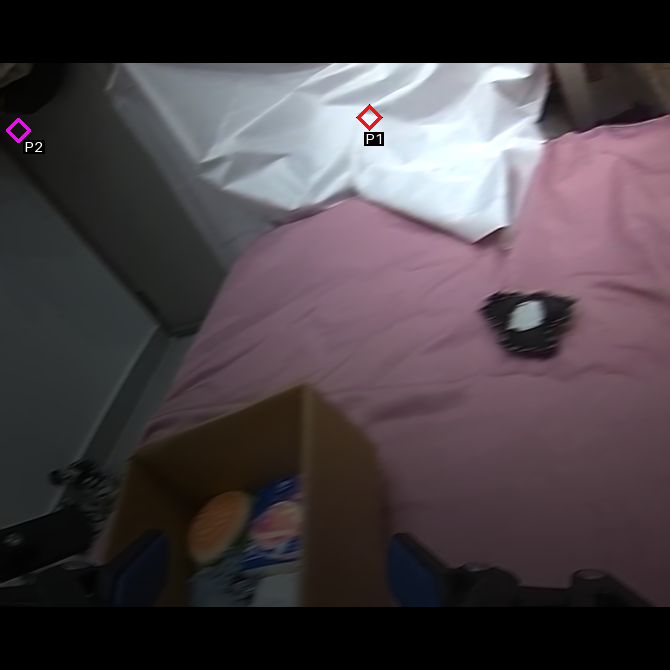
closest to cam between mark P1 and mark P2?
Mark P1.

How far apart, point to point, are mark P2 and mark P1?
Roughly 1165 mm.

